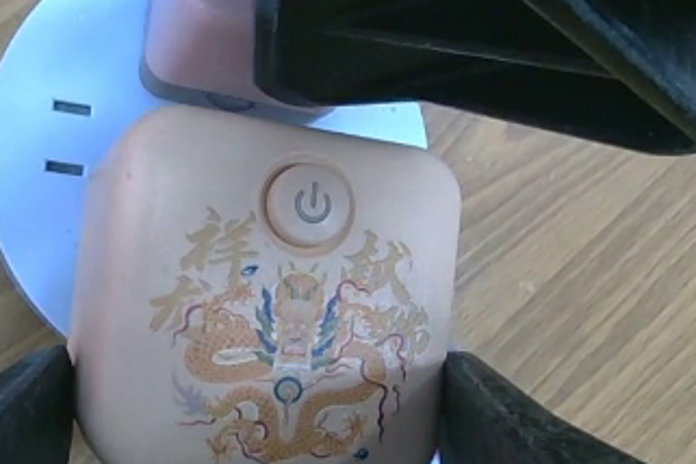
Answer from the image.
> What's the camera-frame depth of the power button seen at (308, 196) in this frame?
0.127 m
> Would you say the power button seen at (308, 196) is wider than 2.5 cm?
No
